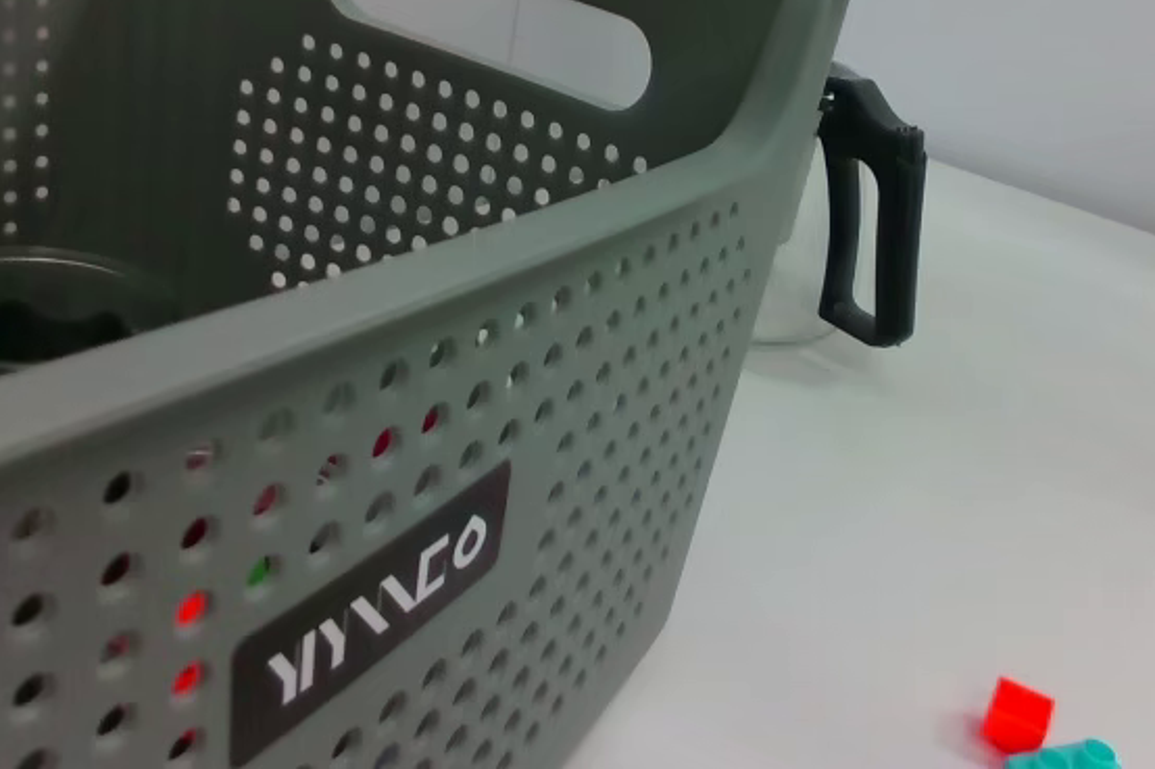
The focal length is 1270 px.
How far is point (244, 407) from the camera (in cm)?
14.5
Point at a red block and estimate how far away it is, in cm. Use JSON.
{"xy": [1018, 722], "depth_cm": 33.6}
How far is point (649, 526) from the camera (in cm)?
28.8
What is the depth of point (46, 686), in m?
0.14
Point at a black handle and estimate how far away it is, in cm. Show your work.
Location: (864, 132)
Edge pixels: (872, 82), (872, 344)
Apparent size = 344 - 82 = 262 px
Real size ≈ 10.7 cm
Depth = focal length · real size / apparent size = 1270 · 10.7 / 262 = 51.9 cm
